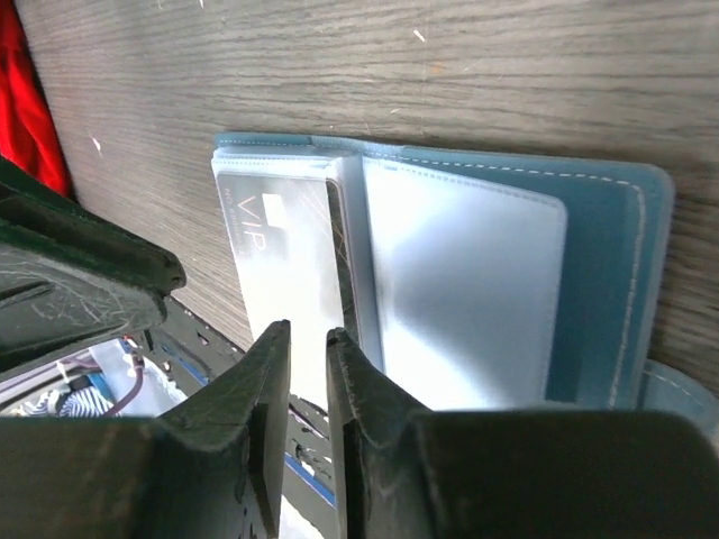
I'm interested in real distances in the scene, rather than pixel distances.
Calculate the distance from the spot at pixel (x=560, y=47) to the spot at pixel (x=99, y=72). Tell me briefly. 10.4 in
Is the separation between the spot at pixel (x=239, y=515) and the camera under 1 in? Nope.
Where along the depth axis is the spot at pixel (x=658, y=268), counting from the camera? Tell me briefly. 3.7 in from the camera.
